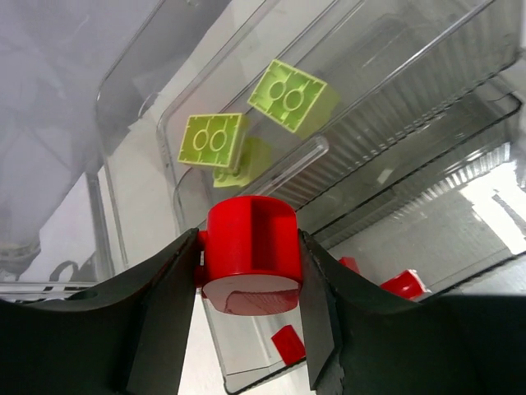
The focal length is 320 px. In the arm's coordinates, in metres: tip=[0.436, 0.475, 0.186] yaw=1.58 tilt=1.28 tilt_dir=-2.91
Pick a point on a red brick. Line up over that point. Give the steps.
Red brick: at (251, 234)
Spot straight below the gripper: (249, 238)
Gap right in the image ≈ 0.020 m
Gap up in the image ≈ -0.005 m
Image right, in the arm's axes = (cos(yaw), sin(yaw)) = (cos(1.58), sin(1.58)) = (-0.009, 1.000)
Image up, in the arm's axes = (-sin(yaw), cos(yaw)) = (-1.000, -0.009)
Move = gap right * image right + gap up * image up = 0.020 * (-0.009, 1.000) + (-0.005) * (-1.000, -0.009) = (0.005, 0.020) m
Goal = tip + move = (0.436, 0.475) + (0.005, 0.020) = (0.441, 0.495) m
Length of the move = sqrt(0.005^2 + 0.020^2) = 0.021 m
Lined up already (within 0.02 m)? 0.021 >= 0.02, so no
